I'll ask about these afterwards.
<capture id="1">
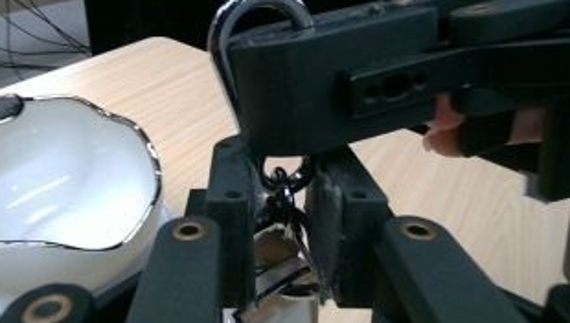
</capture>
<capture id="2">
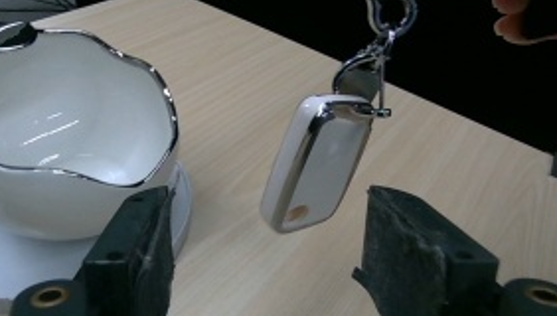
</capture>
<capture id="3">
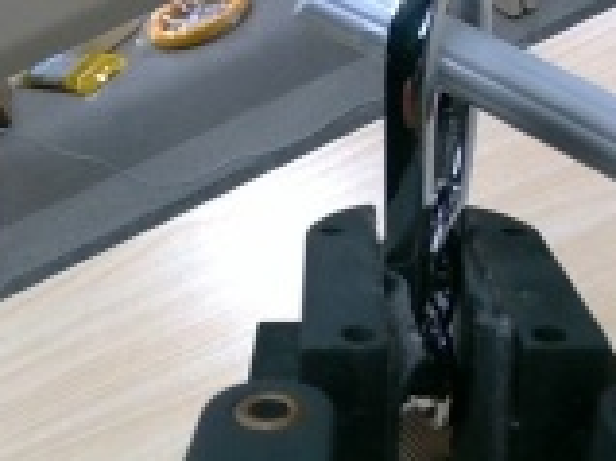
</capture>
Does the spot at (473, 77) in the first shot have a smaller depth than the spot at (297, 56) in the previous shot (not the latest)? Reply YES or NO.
YES.
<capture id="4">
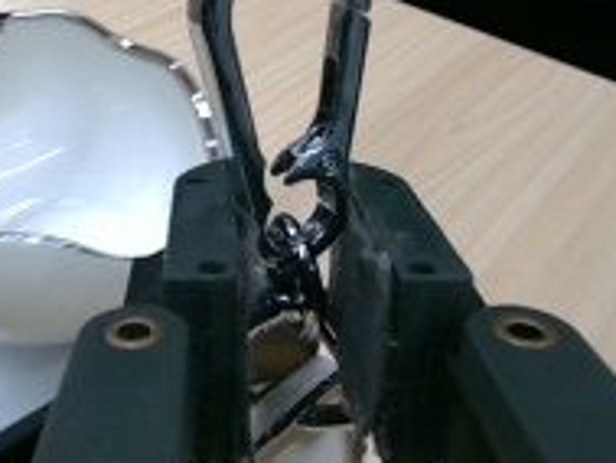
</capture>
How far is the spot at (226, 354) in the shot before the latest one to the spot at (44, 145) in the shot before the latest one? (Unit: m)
1.750 meters.
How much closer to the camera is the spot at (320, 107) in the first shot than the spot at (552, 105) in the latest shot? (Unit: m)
0.393 meters.
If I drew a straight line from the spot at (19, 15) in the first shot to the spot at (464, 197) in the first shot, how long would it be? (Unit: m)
2.351 meters.
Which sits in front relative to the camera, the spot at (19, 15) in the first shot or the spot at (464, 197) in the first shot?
The spot at (464, 197) in the first shot.
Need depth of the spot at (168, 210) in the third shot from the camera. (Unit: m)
1.566 meters.
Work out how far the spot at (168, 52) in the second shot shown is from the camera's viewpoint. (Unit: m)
0.495 meters.
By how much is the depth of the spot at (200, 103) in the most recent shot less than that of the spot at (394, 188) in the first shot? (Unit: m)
0.122 meters.
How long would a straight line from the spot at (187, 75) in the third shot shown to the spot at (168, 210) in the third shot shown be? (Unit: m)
0.524 meters.
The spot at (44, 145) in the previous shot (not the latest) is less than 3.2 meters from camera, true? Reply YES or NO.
YES.
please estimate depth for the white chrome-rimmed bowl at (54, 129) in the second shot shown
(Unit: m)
0.276 meters.
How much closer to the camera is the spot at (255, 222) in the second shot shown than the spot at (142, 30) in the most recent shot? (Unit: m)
0.175 meters.
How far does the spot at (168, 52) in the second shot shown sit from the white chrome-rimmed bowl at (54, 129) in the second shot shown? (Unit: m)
0.243 meters.
